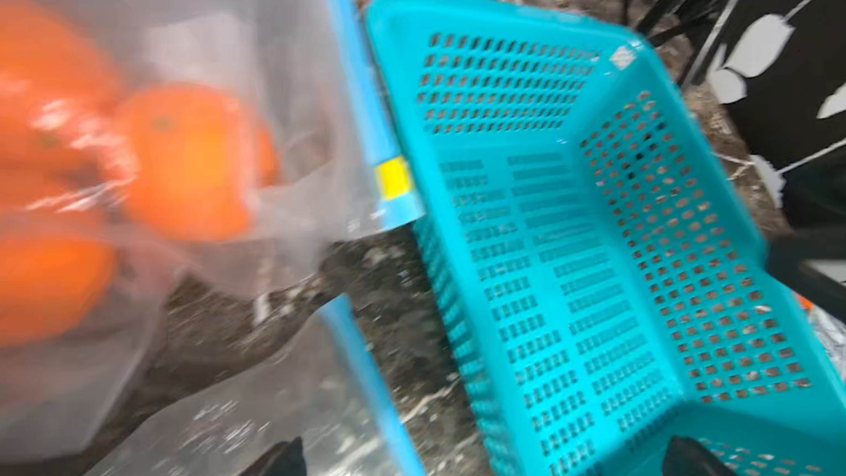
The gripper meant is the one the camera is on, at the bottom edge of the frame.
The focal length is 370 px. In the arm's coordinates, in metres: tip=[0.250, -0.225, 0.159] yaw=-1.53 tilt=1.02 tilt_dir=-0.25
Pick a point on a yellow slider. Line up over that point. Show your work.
Yellow slider: pixel (392, 180)
Where the gripper would land: (366, 455)
Offset right in the picture ≈ -0.025 m (as if seen from straight overhead; perspective puts the point's pixel right of the landing spot)
Offset up in the picture ≈ 0.088 m
Picture right, in the arm's axes = (cos(yaw), sin(yaw)) = (cos(-1.53), sin(-1.53)) = (0.041, -0.999)
Picture up, in the arm's axes = (-sin(yaw), cos(yaw)) = (0.999, 0.041)
Move = offset right × picture right + offset up × picture up = -0.025 × (0.041, -0.999) + 0.088 × (0.999, 0.041) = (0.087, 0.029) m
Goal = tip + move = (0.250, -0.225) + (0.087, 0.029) = (0.337, -0.196) m
Distance to move = √(0.087² + 0.029²) = 0.092 m
Lined up already (within 0.02 m)? 0.092 ≥ 0.02, so no
